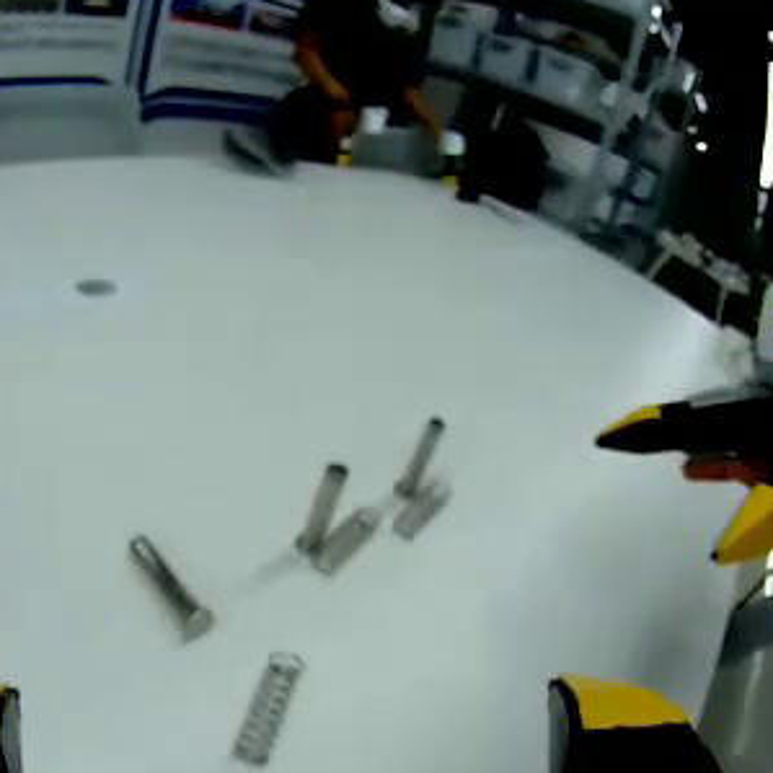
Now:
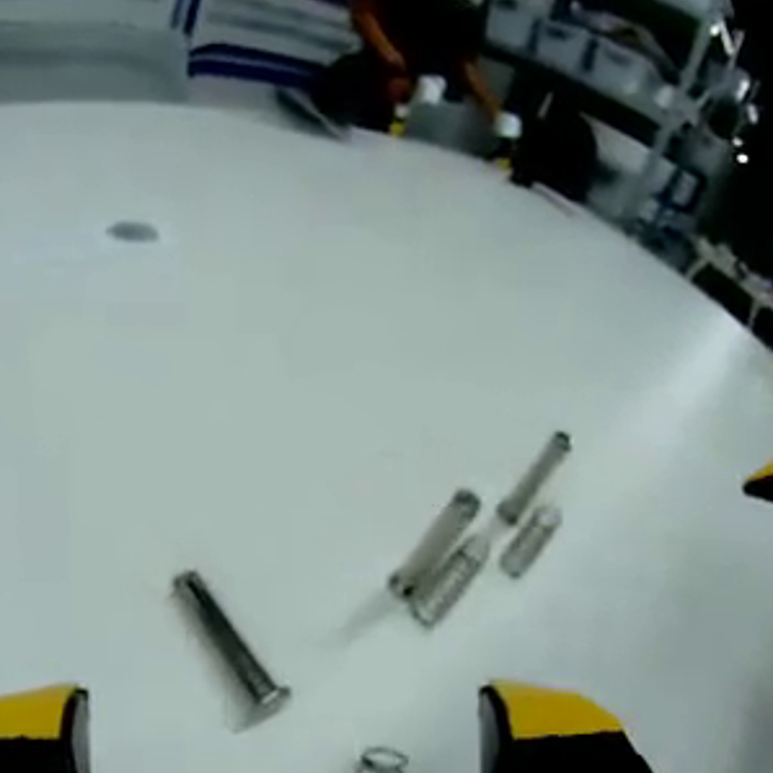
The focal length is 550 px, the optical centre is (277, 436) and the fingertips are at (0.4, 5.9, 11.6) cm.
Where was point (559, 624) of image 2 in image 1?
[450, 572]
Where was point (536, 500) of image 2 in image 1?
[425, 476]
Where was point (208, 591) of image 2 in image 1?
[154, 550]
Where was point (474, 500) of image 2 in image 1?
[346, 473]
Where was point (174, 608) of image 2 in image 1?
[128, 564]
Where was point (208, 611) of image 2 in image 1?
[155, 563]
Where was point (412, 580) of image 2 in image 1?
[313, 540]
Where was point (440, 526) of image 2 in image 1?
[322, 495]
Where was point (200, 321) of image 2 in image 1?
[154, 356]
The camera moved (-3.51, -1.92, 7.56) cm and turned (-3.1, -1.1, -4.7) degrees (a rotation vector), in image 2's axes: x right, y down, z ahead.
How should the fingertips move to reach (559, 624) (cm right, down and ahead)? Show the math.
In image 1: (450, 572)
Lens distortion: too large to triangulate
Depth by eye ≈ 22.7 cm
Right of the camera ≈ 13.5 cm
Down from the camera ≈ 9.0 cm
Offset = (right, down, depth) − fingertips = (13.5, 9.0, 22.7) − (0.4, 5.9, 11.6) = (13.1, 3.1, 11.1) cm
Is that point where the fingertips would close? no
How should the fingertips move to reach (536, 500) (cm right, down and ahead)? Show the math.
In image 1: (425, 476)
Lens distortion: too large to triangulate
Depth by eye ≈ 29.0 cm
Right of the camera ≈ 14.9 cm
Down from the camera ≈ 3.6 cm
Offset = (right, down, depth) − fingertips = (14.9, 3.6, 29.0) − (0.4, 5.9, 11.6) = (14.5, -2.3, 17.4) cm
Is that point where the fingertips would close? no
